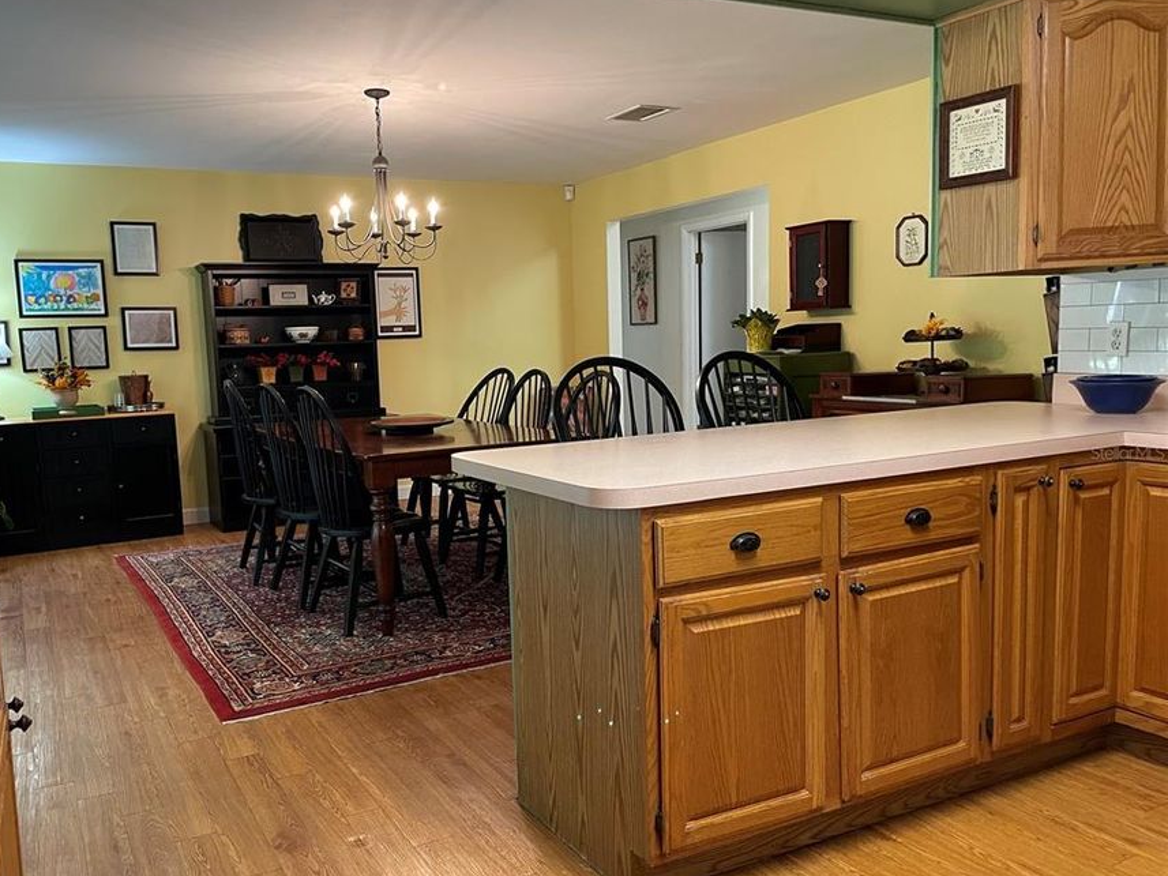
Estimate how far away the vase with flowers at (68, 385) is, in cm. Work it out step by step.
Edges: (42, 368), (73, 408)
True size: about 30.1 cm
Apparent size = sqrt((73 - 42)^2 + (408 - 368)^2) = 51 px
Focal length: about 970 px
Distance = focal length * true size / apparent size = 970 * 30.1 / 51 = 572.5 cm
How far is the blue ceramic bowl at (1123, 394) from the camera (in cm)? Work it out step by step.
Edges: (1071, 381), (1164, 381)
True size: about 26.8 cm
Apparent size = 1164 - 1071 = 93 px
Distance = focal length * true size / apparent size = 970 * 26.8 / 93 = 279.5 cm
